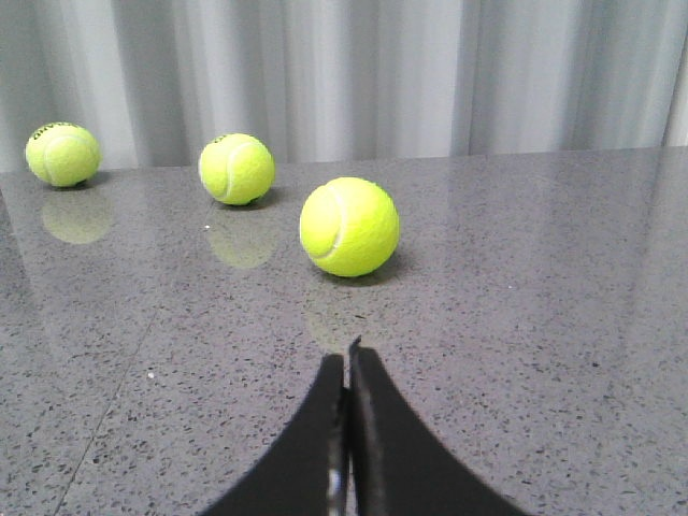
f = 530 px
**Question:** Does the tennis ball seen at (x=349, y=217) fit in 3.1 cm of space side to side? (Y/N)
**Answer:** N

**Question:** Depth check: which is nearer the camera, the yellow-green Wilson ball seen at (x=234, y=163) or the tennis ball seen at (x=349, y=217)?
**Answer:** It's the tennis ball.

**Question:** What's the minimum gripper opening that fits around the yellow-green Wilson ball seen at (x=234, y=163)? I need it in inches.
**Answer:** It's about 2.6 in across.

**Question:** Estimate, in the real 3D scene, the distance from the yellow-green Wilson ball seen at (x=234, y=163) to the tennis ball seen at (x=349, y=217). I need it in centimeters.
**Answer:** About 17.3 cm, straight-line.

